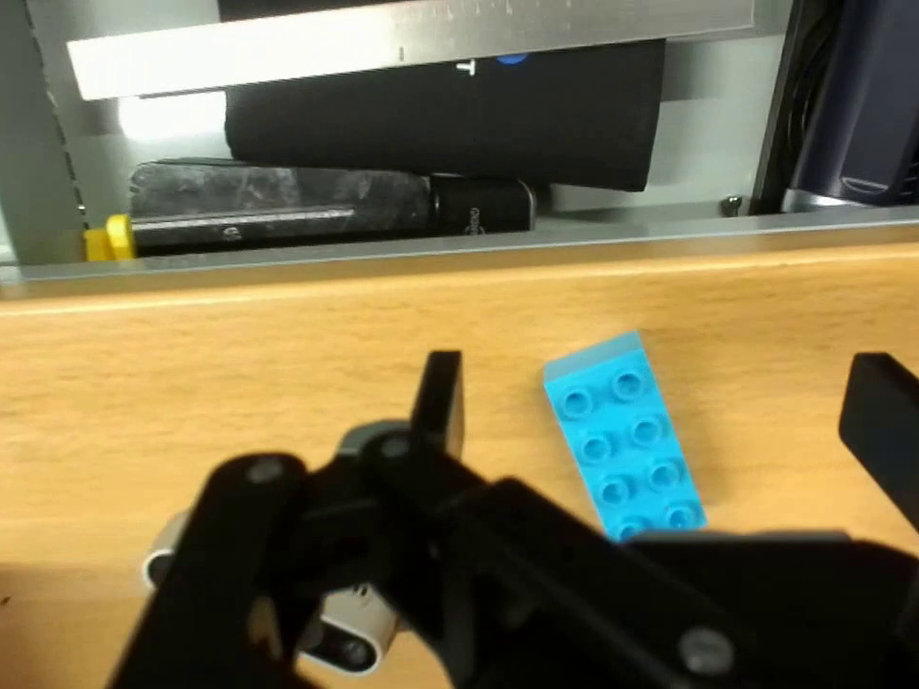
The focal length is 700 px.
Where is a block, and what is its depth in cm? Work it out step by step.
Position in the image: (621, 439)
Opposite edges: (575, 463), (673, 426)
Size in the image = √((673 − 575)² + (463 − 426)²) = 105 px
Actual size ≈ 3.2 cm
Depth = focal length × actual size ÷ size in the image = 700 × 3.2 ÷ 105 = 21.3 cm
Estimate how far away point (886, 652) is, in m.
0.075
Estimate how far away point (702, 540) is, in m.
0.096
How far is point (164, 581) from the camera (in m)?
0.085
